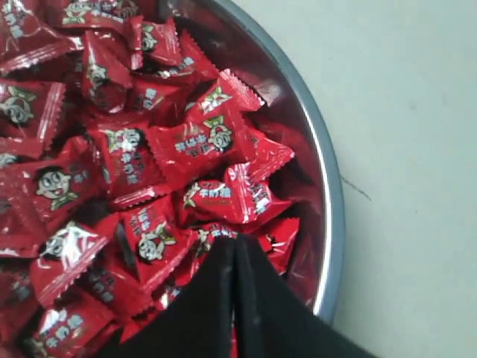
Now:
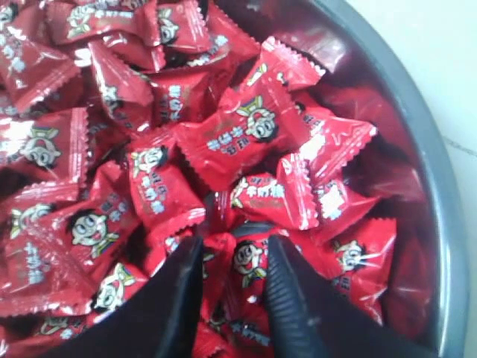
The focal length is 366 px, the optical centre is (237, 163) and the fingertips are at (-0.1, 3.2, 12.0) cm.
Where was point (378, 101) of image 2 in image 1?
[299, 134]
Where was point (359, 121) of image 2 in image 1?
[283, 146]
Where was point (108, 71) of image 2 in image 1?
[100, 55]
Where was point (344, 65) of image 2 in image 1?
[279, 102]
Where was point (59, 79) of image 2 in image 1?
[50, 53]
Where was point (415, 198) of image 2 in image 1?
[314, 204]
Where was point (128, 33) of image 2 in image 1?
[117, 34]
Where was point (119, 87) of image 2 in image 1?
[108, 69]
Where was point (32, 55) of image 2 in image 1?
[32, 27]
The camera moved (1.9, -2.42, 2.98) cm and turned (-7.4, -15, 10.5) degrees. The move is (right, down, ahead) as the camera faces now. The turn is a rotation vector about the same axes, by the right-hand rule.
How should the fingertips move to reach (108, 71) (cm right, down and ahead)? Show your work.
In image 1: (100, 55)
Lens distortion: small
Without the rotation = (100, 55) rotated by (7.4, 15, -10.5) degrees = (177, 29)
Parallax in x = 177 - 108 = 69 px
Pixels from centre = 177 - 237 = -60 px
Depth = (focal length · move right - pixels from centre · move ahead) / parallax = (366 · 1.9 - (-60) · 2.98) / 69 = (695.4 - (-178.8)) / 69 = 874.2 / 69 = 12.7 cm
Right of the camera = (x - centre x) · depth / focal length = (108 - 237) · 12.7 / 366 = -4.5 cm
Down from the camera = (y - centre y) · depth / focal length = (71 - 163) · 12.7 / 366 = -3.2 cm
From the fingertips = (right, down, depth) - fingertips = (-4.5, -3.2, 12.7) - (-0.1, 3.2, 12.0) = (-4.4, -6.4, 0.7) cm
Between the fingers? no
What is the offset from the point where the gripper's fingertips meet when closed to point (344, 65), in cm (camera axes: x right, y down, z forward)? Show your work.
In image 1: (279, 102)
Lens distortion: small
Without the rotation = (279, 102) rotated by (7.4, 15, -10.5) degrees = (366, 30)
Parallax in y = 30 - 65 = -35 px
Pixels from centre = 30 - 163 = -133 px
Depth = (focal length · move down - pixels from centre · move ahead) / parallax = (366 · (-2.42) - (-133) · 2.98) / (-35) = (-885.72 - (-396.34)) / (-35) = -489.38 / (-35) = 14.0 cm
Right of the camera = (x - centre x) · depth / focal length = (344 - 237) · 14.0 / 366 = 4.1 cm
Down from the camera = (y - centre y) · depth / focal length = (65 - 163) · 14.0 / 366 = -3.7 cm
From the fingertips = (right, down, depth) - fingertips = (4.1, -3.7, 14.0) - (-0.1, 3.2, 12.0) = (4.2, -6.9, 2.0) cm
Between the fingers? no
